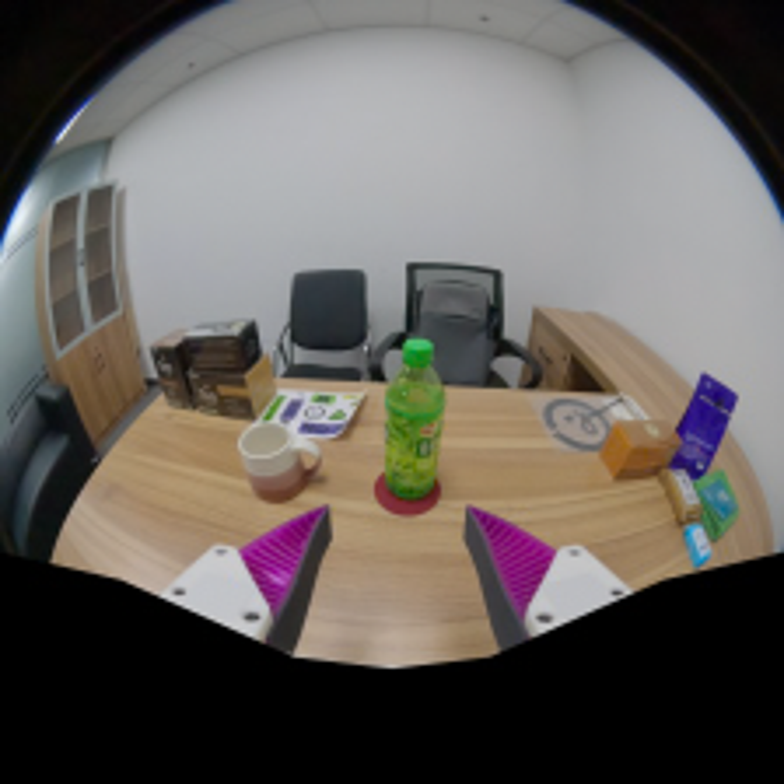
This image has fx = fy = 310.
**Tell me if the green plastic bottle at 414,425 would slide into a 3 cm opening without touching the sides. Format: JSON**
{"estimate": false}

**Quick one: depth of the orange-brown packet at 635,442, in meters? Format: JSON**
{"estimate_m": 0.346}

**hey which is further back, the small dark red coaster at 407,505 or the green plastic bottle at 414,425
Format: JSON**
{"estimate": "small dark red coaster"}

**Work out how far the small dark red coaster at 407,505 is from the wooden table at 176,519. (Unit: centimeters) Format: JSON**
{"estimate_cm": 32.7}

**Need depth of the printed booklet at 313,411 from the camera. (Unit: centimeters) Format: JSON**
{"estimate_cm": 54.6}

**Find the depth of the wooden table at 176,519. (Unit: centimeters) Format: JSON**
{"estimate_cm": 31.4}

